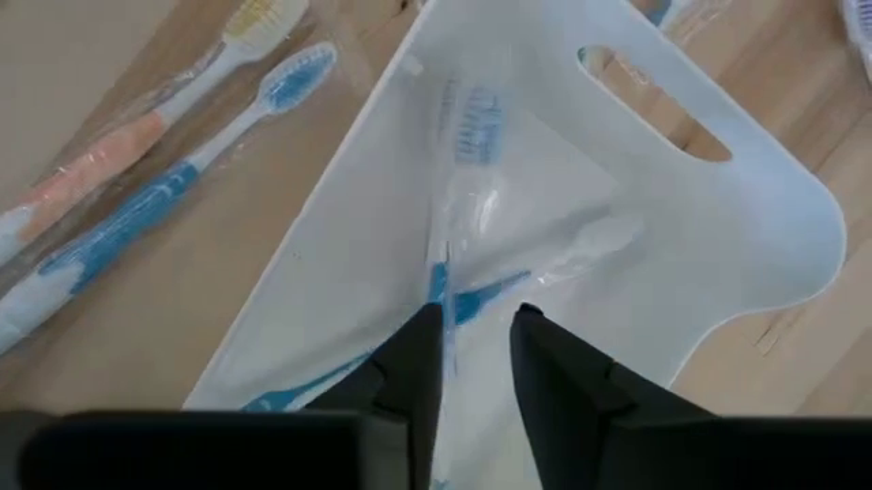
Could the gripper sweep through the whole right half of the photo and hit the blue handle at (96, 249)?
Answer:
no
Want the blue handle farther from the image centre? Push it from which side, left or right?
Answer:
right
